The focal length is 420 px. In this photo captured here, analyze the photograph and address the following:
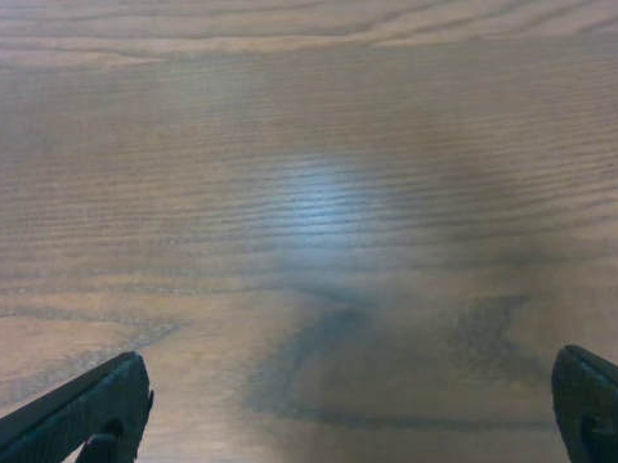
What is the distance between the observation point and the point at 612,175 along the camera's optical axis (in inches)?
8.46

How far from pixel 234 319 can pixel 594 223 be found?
18.5 cm

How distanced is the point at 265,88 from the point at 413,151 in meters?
0.102

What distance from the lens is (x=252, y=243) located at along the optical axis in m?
0.213

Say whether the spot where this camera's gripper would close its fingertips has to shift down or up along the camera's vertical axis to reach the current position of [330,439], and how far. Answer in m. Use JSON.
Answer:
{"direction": "down", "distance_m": 0.049}

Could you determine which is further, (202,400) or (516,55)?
(516,55)

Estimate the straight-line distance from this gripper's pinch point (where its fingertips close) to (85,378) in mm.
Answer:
52

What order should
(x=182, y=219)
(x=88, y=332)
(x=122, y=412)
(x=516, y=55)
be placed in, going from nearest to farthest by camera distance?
(x=122, y=412), (x=88, y=332), (x=182, y=219), (x=516, y=55)

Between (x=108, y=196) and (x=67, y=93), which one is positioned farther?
(x=67, y=93)

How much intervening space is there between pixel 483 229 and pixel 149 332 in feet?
0.549

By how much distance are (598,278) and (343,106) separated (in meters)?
0.166

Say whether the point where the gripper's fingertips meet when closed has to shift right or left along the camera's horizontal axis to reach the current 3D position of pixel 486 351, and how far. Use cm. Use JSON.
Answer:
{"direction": "right", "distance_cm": 7.1}

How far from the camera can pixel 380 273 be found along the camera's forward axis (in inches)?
7.84

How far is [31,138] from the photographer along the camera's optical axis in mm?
258

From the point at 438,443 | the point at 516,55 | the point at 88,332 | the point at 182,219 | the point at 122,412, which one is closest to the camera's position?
the point at 122,412

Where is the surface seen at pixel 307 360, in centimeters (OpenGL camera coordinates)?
(-0.1, -5.6, -18.3)

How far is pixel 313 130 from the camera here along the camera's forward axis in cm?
24.5

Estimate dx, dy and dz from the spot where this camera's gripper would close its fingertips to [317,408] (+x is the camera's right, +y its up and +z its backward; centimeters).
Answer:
(-0.3, -3.9, -7.9)

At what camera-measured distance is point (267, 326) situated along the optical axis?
0.192 metres

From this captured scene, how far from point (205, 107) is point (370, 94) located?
101 millimetres

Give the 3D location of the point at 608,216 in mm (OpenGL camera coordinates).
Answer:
(155, 8, -203)

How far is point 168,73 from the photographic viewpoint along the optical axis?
277mm

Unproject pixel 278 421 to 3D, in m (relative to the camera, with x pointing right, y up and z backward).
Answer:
(-0.012, -0.078, -0.173)

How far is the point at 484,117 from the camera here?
0.241m

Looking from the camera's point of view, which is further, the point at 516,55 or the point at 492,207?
the point at 516,55

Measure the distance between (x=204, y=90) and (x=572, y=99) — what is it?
0.749 feet

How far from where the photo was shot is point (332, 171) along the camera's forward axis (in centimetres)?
23.0
